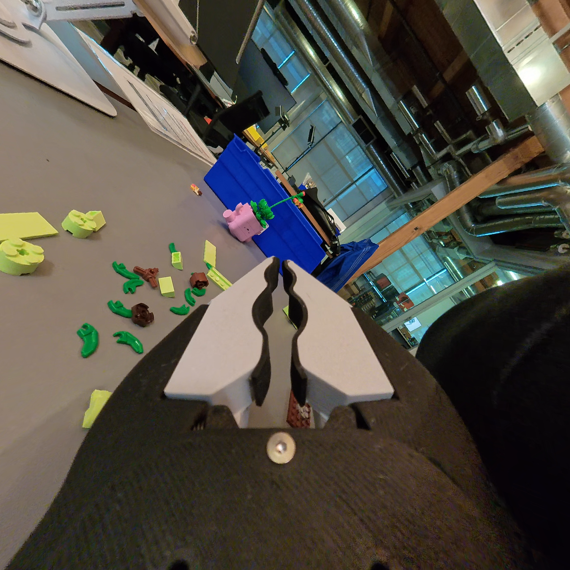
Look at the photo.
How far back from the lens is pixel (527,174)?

about 225.8 centimeters

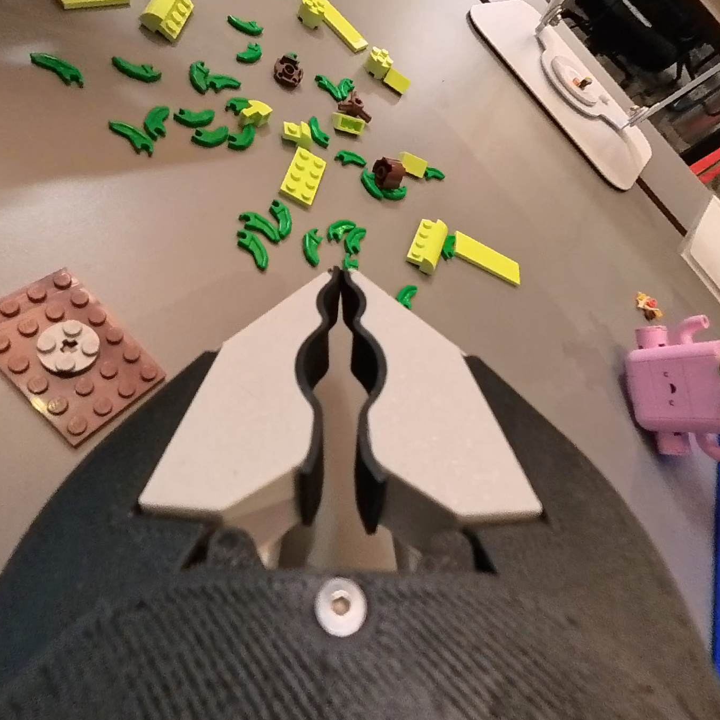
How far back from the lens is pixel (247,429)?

about 7.8 centimeters

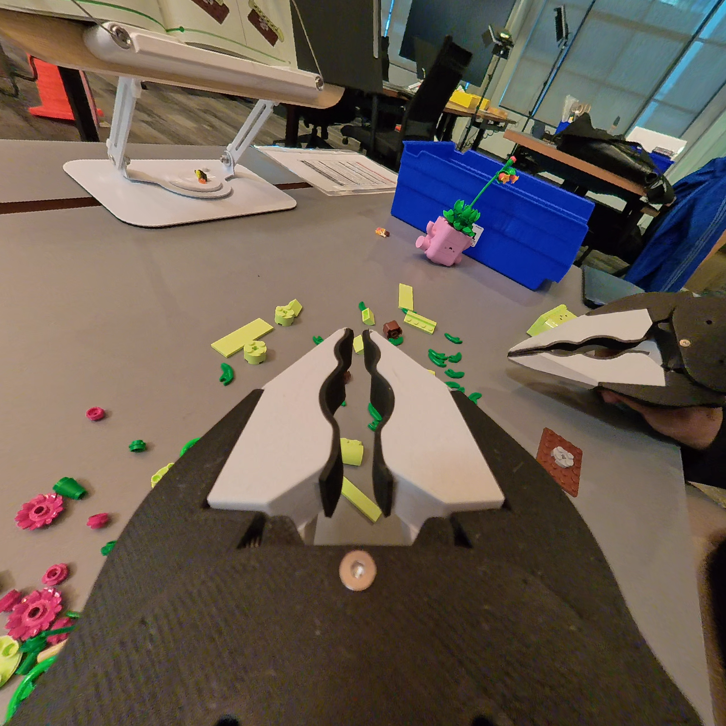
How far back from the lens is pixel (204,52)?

about 24.2 centimeters

